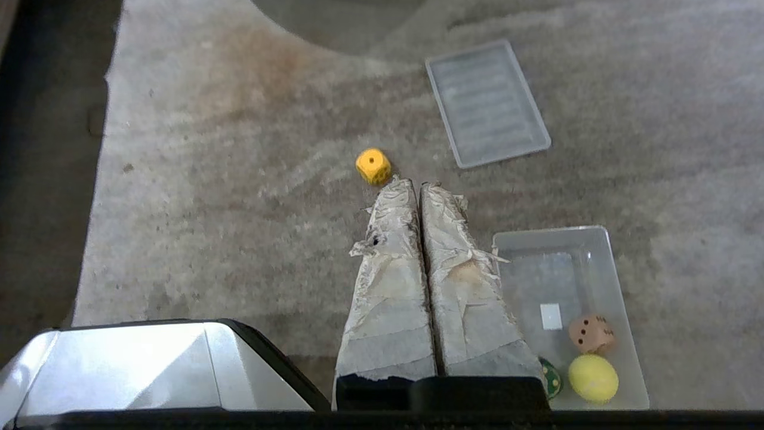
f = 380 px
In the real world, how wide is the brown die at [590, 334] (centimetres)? For the brown die at [590, 334], the width is 5.9cm.
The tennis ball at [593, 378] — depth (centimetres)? The tennis ball at [593, 378] appears at a camera distance of 55.5cm.
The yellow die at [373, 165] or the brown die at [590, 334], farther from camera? In this photo, of the yellow die at [373, 165] and the brown die at [590, 334], the more distant one is the yellow die.
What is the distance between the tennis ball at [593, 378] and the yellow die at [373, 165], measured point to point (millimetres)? The straight-line distance between the tennis ball at [593, 378] and the yellow die at [373, 165] is 490mm.
